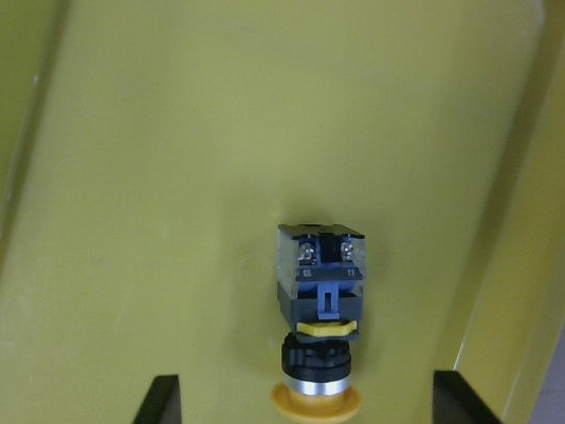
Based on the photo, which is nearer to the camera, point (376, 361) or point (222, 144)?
point (222, 144)

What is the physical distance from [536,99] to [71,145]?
0.209 m

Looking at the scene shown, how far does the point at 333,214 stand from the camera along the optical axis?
224mm

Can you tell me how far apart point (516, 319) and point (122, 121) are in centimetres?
19.3

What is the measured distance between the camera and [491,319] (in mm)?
233

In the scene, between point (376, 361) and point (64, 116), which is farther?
point (376, 361)

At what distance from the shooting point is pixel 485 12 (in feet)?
0.732

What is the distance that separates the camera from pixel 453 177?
0.756 ft

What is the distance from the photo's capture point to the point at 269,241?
221 millimetres

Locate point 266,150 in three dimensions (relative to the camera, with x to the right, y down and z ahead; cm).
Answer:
(-0.7, -2.7, 21.5)

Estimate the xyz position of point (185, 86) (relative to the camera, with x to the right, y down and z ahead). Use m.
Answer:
(-0.041, -0.053, 0.206)

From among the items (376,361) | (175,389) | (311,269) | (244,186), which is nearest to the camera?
(175,389)

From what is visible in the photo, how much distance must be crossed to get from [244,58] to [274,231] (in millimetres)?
76

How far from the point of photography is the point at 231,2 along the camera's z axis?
205mm

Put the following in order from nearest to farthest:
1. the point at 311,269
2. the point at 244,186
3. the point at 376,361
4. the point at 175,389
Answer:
the point at 175,389 → the point at 311,269 → the point at 244,186 → the point at 376,361

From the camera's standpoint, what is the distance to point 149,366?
21.8 centimetres

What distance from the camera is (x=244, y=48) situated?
0.682 feet

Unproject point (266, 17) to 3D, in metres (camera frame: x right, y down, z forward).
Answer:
(-0.007, -0.082, 0.208)

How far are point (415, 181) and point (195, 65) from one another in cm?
11.1

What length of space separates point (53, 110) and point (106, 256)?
64mm

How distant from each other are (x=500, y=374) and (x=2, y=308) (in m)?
0.221

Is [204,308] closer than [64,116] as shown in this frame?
No

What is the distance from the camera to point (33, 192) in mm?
200
